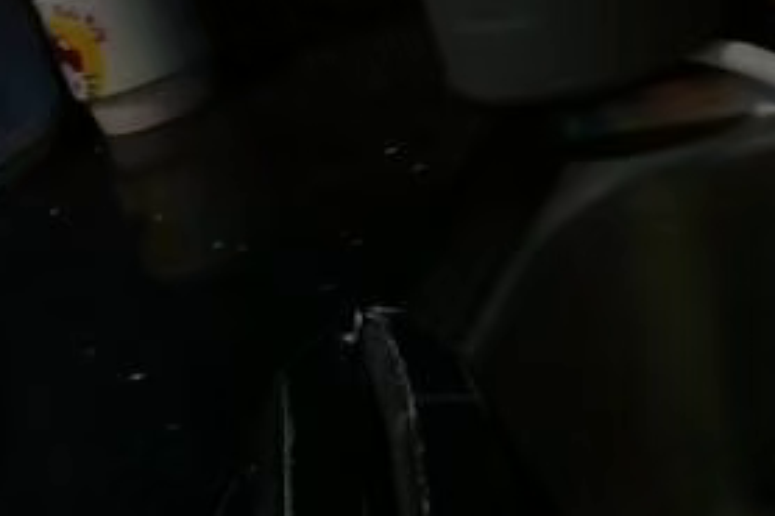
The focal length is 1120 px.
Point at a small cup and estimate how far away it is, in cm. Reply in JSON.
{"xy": [129, 37], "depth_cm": 56.7}
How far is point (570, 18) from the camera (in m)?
0.394
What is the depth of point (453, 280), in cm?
34.2
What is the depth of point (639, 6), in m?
0.391
